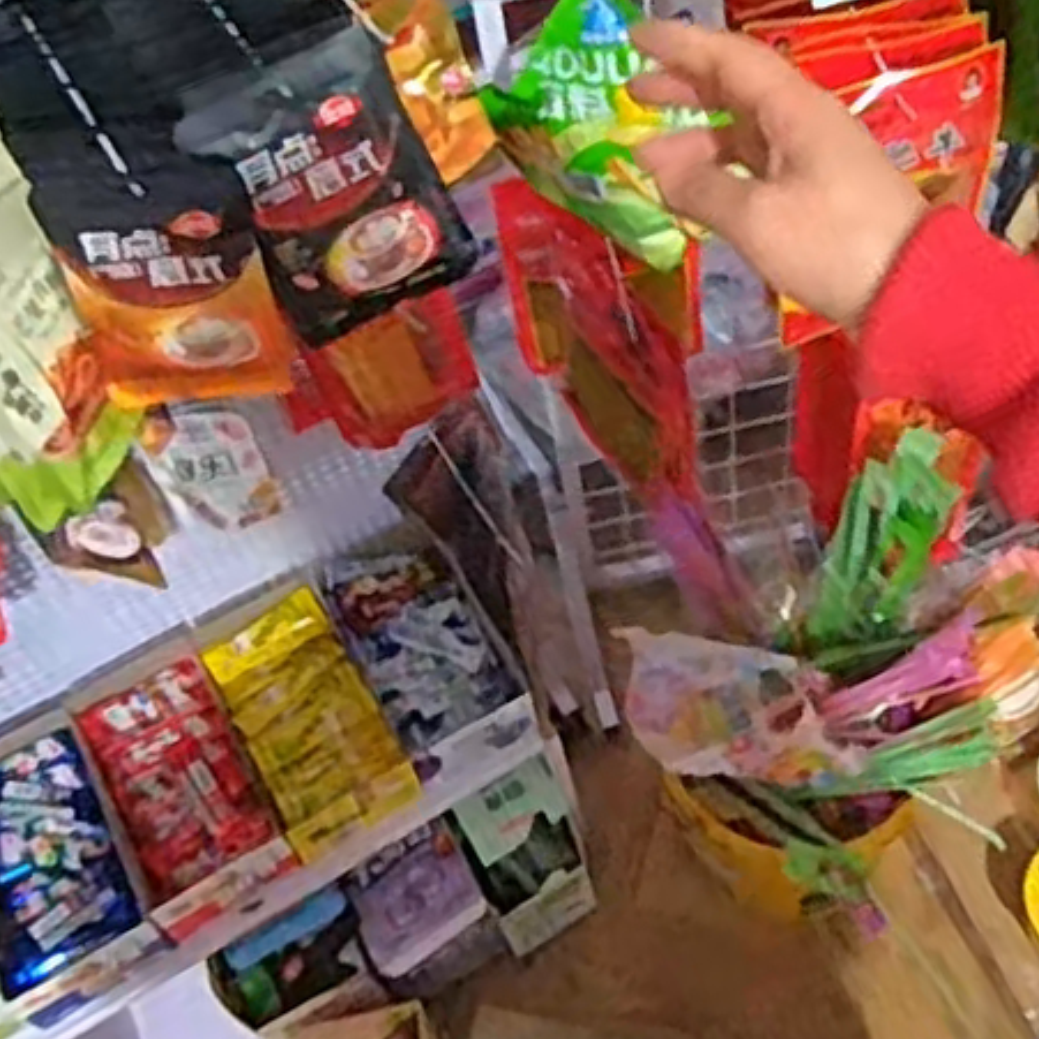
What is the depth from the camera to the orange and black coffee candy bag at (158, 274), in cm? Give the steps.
Opposite edges: (90, 143), (178, 403)
Physical span across the line of sight ~ 16.2 cm
Span in pixels = sqrt((178 - 90)**2 + (403 - 143)**2) = 274 px
Focal length ~ 1290 px
Depth = focal length * physical span / span in pixels = 1290 * 16.2 / 274 = 76.3 cm
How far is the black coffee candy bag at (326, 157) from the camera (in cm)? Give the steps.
Opposite edges: (257, 60), (398, 305)
Physical span across the line of sight ~ 16.4 cm
Span in pixels = sqrt((398 - 257)**2 + (305 - 60)**2) = 283 px
Depth = focal length * physical span / span in pixels = 1290 * 16.4 / 283 = 74.8 cm
